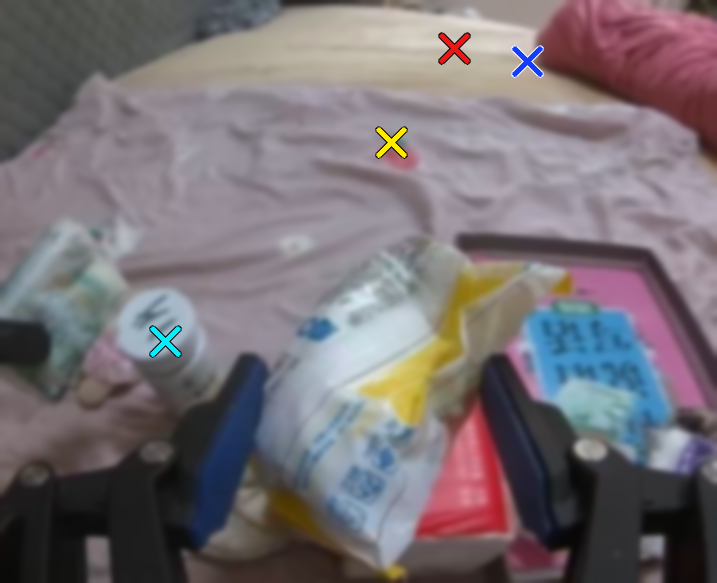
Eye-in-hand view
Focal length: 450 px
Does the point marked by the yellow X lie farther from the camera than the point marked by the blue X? no
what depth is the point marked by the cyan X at 22.9 cm
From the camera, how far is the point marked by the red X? 112.0 cm
